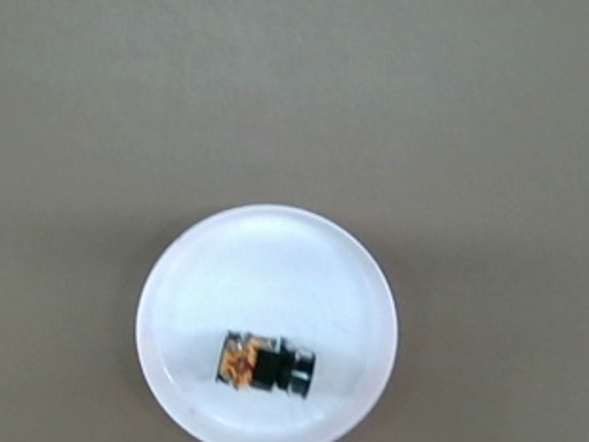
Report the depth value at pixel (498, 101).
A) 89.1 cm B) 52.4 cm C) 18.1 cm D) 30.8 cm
B) 52.4 cm
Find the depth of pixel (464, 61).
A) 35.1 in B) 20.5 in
B) 20.5 in
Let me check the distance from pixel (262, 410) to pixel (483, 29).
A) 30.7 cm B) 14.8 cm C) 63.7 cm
A) 30.7 cm
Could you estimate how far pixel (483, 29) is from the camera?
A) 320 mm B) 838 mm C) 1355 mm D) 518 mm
D) 518 mm
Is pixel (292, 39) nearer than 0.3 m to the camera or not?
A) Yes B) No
B) No
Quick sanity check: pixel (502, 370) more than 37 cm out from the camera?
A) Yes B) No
A) Yes
